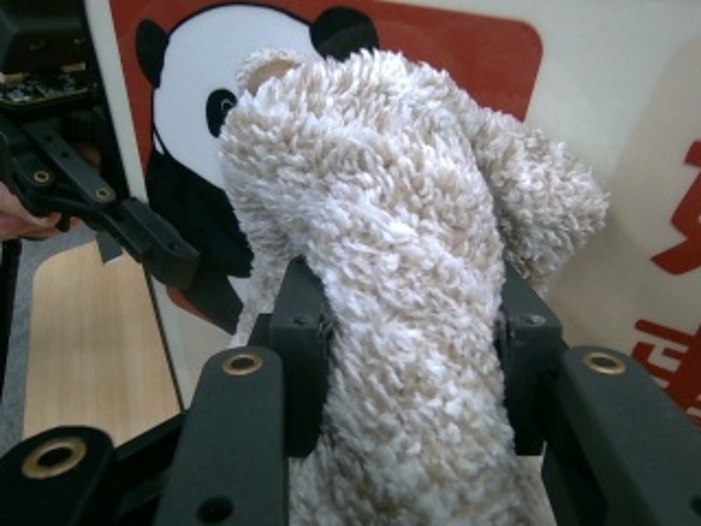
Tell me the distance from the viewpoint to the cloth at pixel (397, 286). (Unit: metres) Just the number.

0.079

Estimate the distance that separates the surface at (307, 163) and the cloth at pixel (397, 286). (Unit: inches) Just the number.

1.1

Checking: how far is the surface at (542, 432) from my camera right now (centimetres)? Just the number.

7.8

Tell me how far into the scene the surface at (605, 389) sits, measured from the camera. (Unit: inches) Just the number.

2.6

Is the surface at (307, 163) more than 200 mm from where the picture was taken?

No

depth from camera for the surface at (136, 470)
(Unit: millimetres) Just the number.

66

